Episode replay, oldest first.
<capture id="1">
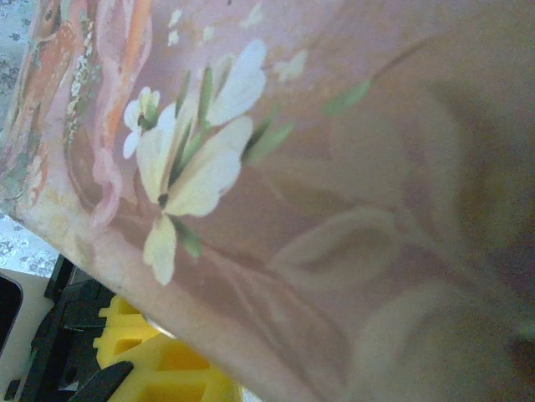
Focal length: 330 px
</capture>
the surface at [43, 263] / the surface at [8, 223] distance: 98 millimeters
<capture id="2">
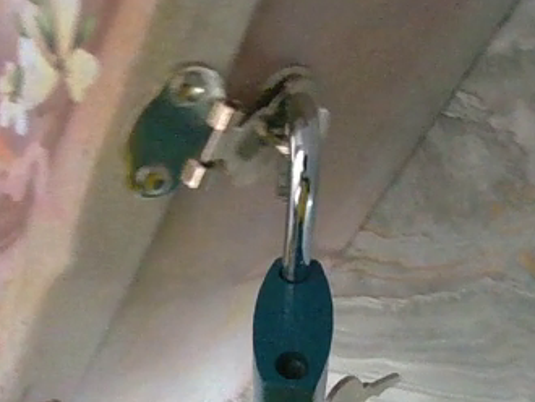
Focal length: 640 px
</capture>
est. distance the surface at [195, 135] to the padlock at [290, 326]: 30 millimeters
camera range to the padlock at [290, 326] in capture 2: 90 millimeters
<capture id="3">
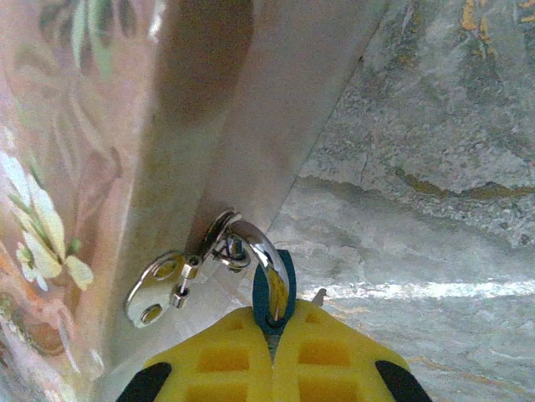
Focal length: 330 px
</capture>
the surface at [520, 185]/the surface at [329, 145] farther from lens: the surface at [329, 145]
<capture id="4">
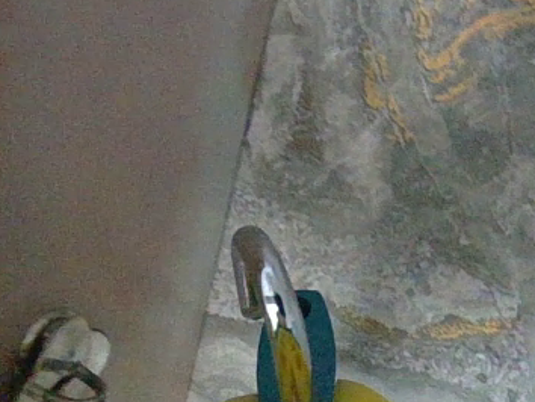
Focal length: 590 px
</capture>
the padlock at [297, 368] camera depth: 80 millimeters
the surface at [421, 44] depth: 105 millimeters
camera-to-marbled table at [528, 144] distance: 102 millimeters
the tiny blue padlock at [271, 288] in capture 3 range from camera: 81 millimeters
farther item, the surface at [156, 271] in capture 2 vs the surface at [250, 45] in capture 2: the surface at [156, 271] in capture 2
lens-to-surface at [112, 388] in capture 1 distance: 57 millimeters
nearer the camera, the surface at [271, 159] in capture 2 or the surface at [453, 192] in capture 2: the surface at [271, 159] in capture 2
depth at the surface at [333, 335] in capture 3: 73 millimeters
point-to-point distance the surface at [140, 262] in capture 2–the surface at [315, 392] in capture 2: 39 millimeters
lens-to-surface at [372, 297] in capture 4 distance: 123 millimeters
